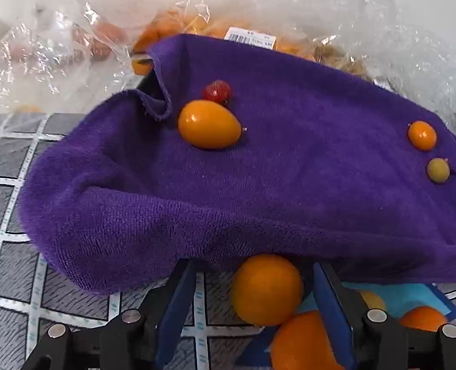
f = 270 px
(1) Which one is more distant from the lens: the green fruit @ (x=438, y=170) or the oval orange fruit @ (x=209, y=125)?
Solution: The green fruit.
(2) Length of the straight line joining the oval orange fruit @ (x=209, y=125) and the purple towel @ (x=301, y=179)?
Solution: 2.8 in.
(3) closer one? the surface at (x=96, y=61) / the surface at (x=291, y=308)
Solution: The surface at (x=291, y=308).
